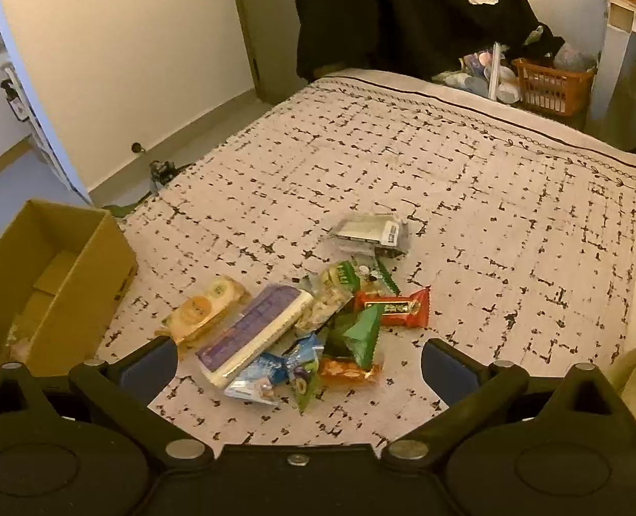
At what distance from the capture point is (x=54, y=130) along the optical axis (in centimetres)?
102.3

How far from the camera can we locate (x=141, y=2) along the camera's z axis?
3.380ft

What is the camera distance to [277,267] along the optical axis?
0.39m

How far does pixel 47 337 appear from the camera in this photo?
27.1 cm

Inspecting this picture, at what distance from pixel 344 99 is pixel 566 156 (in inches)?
14.11

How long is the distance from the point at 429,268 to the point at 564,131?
14.02 inches

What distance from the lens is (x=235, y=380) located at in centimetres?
28.6

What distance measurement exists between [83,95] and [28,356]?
1173mm

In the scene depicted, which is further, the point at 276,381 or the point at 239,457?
the point at 276,381

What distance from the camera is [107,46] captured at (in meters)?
1.02

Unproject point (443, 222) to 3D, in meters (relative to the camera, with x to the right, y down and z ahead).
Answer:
(0.135, -0.038, 0.394)

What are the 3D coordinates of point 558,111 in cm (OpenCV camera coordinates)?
(40.7, -24.1, 51.2)

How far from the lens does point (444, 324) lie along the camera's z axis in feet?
1.01

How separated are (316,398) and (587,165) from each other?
45.2cm

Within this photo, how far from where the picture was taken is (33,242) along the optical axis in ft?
1.26

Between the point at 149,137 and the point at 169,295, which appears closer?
the point at 169,295

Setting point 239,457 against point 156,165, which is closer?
point 239,457

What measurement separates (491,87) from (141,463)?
728 millimetres

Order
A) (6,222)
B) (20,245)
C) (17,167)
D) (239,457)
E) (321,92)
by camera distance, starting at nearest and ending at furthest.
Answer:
(239,457)
(20,245)
(321,92)
(6,222)
(17,167)

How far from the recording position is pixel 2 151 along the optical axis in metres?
1.67

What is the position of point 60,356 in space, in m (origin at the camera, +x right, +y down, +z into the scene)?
(-0.239, 0.095, 0.290)

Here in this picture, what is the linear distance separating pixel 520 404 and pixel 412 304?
0.24m

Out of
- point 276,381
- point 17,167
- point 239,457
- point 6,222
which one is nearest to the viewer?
point 239,457
